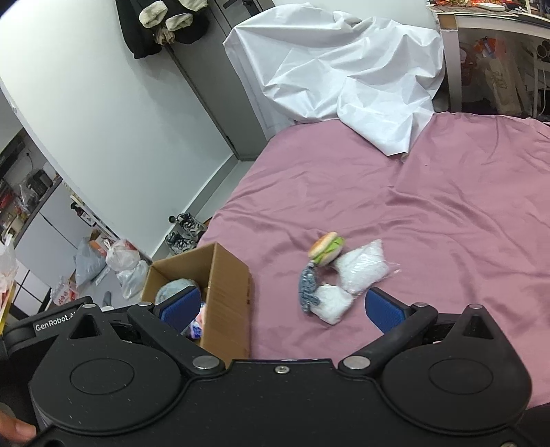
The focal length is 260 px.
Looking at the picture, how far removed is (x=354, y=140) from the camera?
1.675 ft

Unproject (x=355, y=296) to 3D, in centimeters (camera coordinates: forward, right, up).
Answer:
(29.0, 8.8, -8.3)

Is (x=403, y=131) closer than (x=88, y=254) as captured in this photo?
Yes

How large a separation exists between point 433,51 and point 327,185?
1.491 feet

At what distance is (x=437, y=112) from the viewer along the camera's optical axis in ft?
1.58

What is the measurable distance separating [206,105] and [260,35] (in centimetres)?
95.8

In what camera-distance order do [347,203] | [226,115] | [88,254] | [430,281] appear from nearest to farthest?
1. [430,281]
2. [347,203]
3. [226,115]
4. [88,254]

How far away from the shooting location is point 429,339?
76 millimetres

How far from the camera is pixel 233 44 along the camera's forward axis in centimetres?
64.0

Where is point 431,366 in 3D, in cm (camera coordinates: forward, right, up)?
(4.9, 3.8, -3.5)

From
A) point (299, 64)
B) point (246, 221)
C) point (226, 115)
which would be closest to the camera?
point (246, 221)

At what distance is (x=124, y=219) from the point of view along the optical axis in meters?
1.19

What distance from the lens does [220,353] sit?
261mm

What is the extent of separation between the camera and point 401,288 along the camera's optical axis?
0.903 ft

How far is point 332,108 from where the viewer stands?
1.984 ft

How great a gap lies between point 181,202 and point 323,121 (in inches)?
43.87

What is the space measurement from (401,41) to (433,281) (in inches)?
23.01

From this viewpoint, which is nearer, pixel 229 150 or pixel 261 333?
pixel 261 333

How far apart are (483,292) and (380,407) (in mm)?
251

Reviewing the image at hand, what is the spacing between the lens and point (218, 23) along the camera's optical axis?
943 mm

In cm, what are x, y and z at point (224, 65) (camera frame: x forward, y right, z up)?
(115.9, -30.8, 86.4)

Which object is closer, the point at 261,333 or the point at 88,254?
the point at 261,333

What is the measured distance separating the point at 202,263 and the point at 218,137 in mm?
1426
